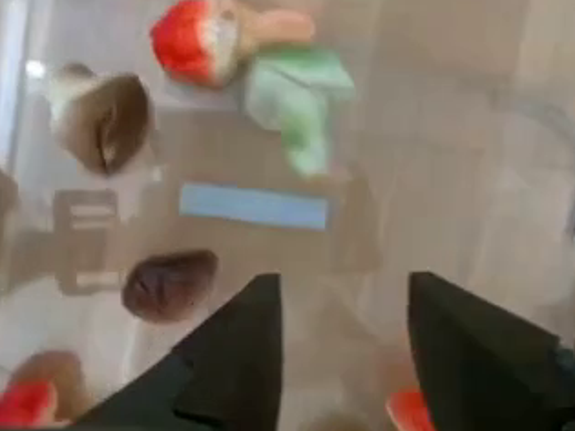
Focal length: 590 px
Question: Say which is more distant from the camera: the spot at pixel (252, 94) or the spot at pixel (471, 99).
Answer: the spot at pixel (471, 99)

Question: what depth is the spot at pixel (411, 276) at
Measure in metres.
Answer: 0.109 m

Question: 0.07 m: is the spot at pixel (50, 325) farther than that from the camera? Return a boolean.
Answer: true

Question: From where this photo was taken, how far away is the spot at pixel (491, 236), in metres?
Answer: 0.193 m

